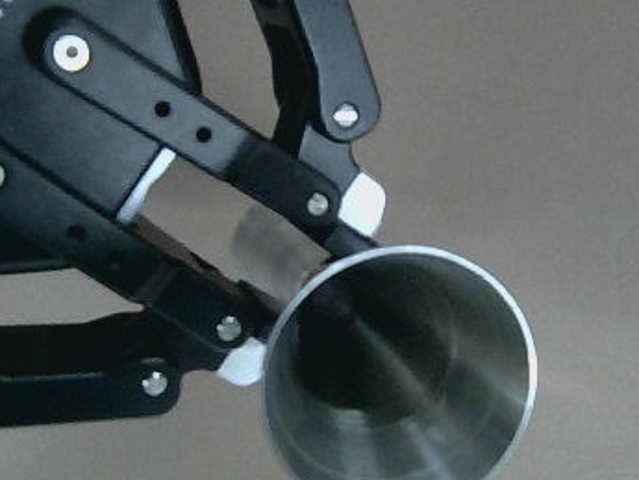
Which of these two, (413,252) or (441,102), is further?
(441,102)

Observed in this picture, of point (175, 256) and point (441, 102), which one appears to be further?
point (441, 102)

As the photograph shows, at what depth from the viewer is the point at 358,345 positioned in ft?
0.617

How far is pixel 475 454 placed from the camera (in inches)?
5.84

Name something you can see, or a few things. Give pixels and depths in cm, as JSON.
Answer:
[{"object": "jigger", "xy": [402, 378], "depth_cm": 17.3}]

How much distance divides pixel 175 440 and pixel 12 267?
0.620ft

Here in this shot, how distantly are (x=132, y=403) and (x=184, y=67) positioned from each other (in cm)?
6.5

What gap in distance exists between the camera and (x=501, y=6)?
0.313 meters

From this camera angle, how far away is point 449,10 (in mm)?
313

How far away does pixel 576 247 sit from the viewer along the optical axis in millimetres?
317

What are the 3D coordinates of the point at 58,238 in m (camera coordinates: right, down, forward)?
(-0.046, 0.000, 0.150)

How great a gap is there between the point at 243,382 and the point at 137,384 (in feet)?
0.078

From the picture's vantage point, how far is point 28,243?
0.151 meters

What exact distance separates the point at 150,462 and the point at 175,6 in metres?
0.221

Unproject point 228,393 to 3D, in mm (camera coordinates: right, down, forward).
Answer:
(-35, 59, 326)

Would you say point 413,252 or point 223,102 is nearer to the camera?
point 413,252

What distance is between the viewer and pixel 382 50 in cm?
31.5

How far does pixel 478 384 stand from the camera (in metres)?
0.156
